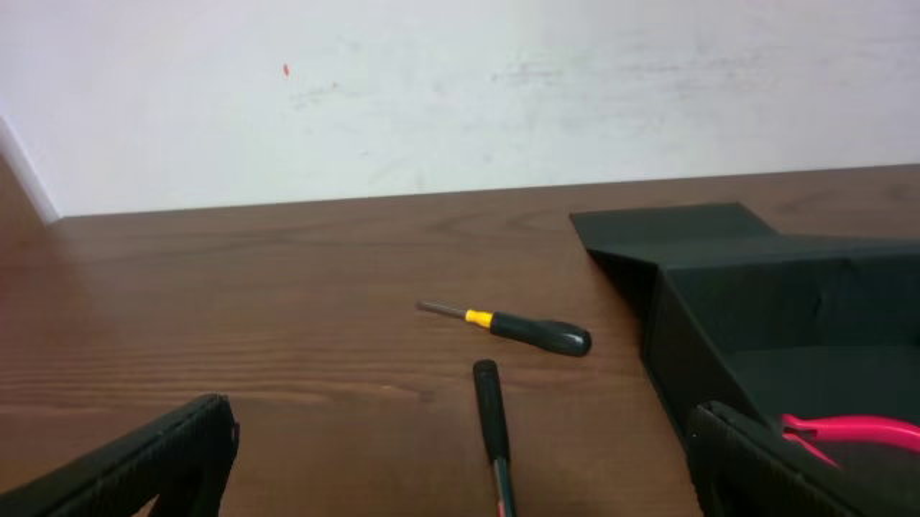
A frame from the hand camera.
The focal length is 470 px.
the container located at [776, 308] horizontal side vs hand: right
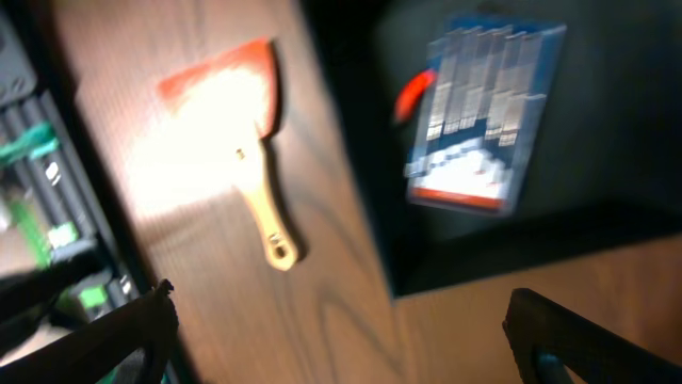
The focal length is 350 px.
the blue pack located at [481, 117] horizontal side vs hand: right
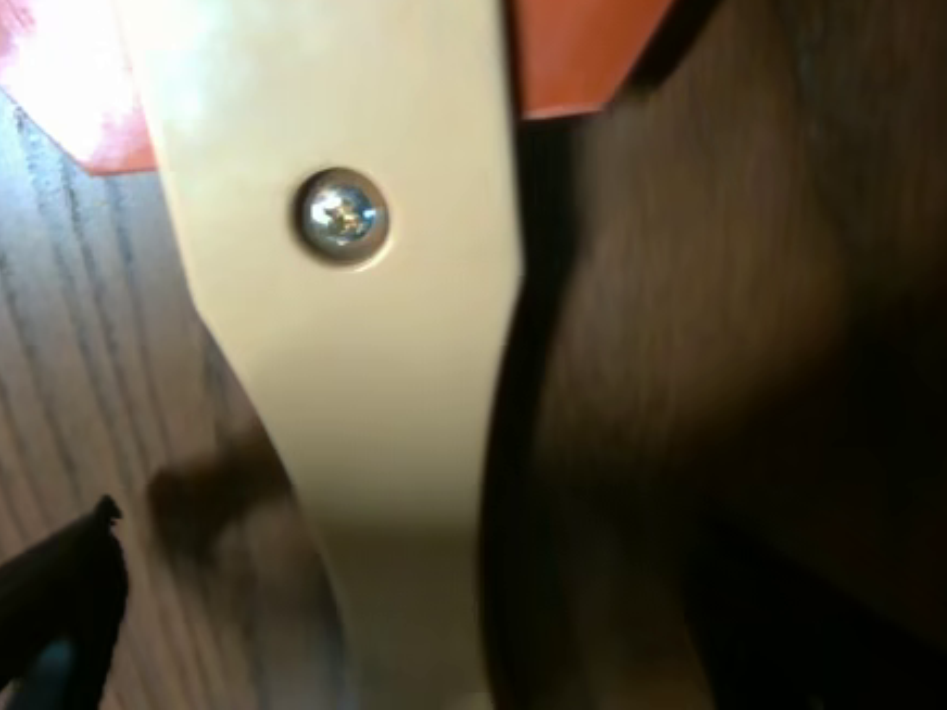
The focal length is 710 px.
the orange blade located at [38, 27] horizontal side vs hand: left
